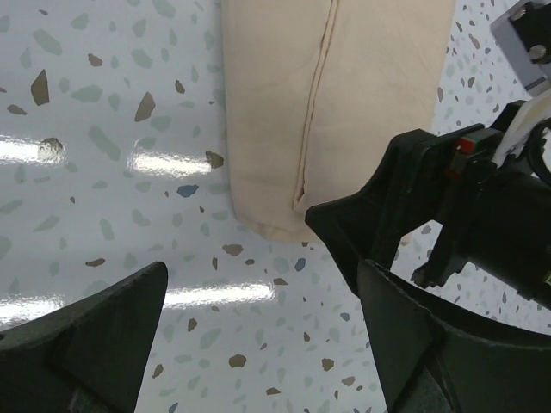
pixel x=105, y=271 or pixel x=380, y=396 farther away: pixel x=380, y=396
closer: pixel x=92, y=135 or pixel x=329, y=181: pixel x=92, y=135
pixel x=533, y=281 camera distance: 0.16 meters
